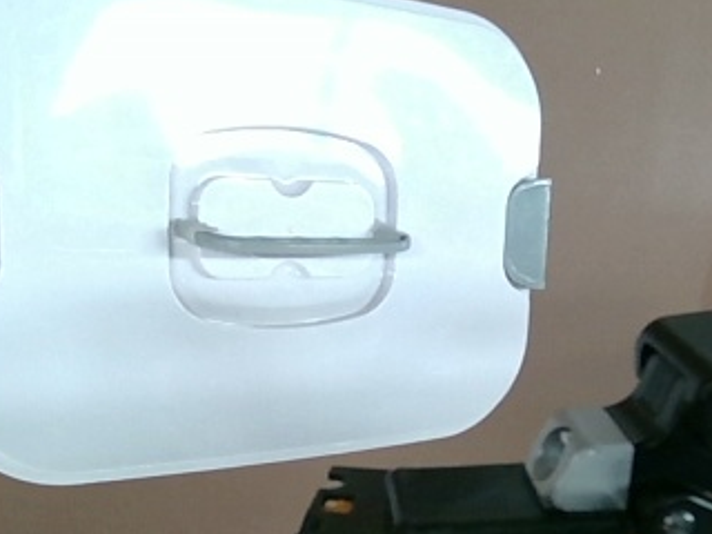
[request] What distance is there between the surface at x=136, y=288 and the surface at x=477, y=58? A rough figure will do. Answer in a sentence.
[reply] As the crow flies, the surface at x=136, y=288 to the surface at x=477, y=58 is 22 cm.
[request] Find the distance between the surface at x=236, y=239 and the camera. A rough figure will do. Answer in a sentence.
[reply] Looking through the camera, the surface at x=236, y=239 is about 40 cm away.
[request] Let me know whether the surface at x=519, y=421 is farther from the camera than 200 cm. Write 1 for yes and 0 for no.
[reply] 0
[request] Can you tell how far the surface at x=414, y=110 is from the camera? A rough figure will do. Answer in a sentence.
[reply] The estimated depth of the surface at x=414, y=110 from the camera is 46 cm.
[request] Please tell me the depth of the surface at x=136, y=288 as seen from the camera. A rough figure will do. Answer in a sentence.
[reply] The picture puts the surface at x=136, y=288 at a depth of 39 cm.
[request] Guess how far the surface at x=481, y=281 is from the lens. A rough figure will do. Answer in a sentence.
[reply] In camera coordinates, the surface at x=481, y=281 has a depth of 49 cm.
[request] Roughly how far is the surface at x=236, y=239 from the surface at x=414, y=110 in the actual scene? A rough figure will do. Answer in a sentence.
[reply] Going straight from the surface at x=236, y=239 to the surface at x=414, y=110 covers 12 cm.
